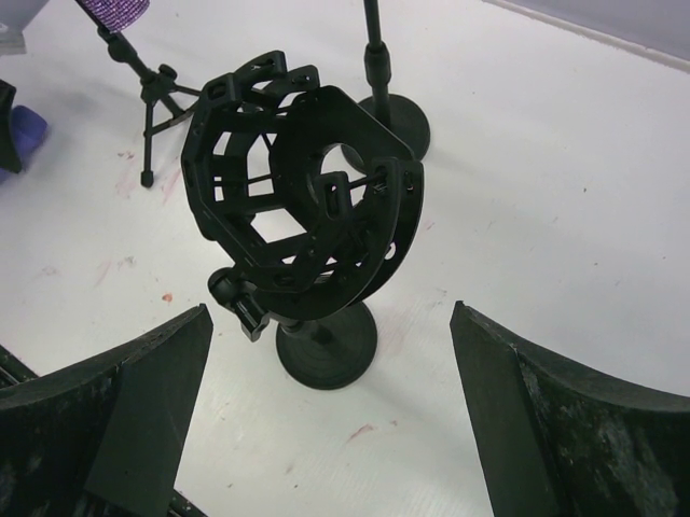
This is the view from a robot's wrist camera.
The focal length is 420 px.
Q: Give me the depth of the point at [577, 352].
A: It's about 17 inches away.
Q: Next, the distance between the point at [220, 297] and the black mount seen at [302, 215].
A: roughly 2 inches
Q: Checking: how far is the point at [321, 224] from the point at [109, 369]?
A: About 3 inches, straight-line.
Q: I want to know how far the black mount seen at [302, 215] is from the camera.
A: I'd estimate 8 inches.
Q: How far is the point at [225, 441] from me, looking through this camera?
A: 18 inches, roughly.
